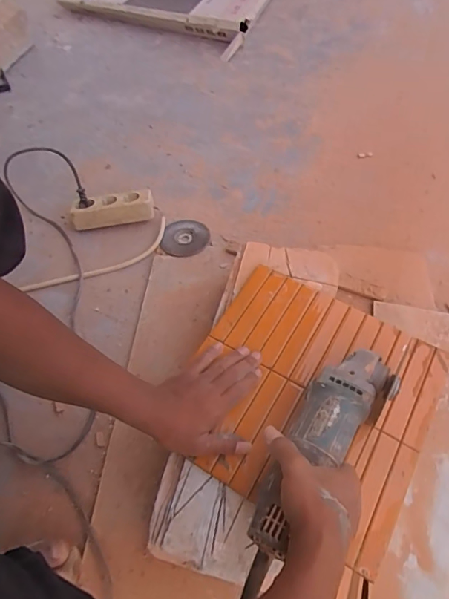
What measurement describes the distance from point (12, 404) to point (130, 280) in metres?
0.28

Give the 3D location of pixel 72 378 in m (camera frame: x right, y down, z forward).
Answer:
(-0.148, 0.077, 0.407)

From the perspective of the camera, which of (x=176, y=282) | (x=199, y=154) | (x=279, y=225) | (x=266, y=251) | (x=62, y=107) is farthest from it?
(x=62, y=107)

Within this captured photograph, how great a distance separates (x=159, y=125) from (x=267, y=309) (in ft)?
2.13

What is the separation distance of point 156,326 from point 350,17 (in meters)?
1.27

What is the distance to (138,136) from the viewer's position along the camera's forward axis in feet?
3.31

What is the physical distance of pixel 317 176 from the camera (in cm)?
94.9

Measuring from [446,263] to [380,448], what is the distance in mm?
455

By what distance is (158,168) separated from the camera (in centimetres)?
95.0

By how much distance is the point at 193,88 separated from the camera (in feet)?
3.68

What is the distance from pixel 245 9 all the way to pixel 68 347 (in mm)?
1306

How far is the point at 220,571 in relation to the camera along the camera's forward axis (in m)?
0.44

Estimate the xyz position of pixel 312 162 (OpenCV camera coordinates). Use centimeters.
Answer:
(20.5, -31.7, 97.1)

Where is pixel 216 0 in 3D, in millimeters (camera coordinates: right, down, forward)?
(-25, -922, 1278)

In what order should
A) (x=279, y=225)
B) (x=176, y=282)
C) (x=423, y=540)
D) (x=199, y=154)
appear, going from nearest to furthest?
1. (x=423, y=540)
2. (x=176, y=282)
3. (x=279, y=225)
4. (x=199, y=154)

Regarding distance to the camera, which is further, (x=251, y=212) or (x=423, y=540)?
(x=251, y=212)

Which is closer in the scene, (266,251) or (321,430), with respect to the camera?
(321,430)

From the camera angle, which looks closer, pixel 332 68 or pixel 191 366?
pixel 191 366

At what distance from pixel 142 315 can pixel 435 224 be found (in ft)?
2.00

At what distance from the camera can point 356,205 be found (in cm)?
89.3

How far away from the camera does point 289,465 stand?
39.5 cm

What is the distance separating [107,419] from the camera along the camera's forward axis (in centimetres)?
63.4

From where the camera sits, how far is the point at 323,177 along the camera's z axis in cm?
94.5
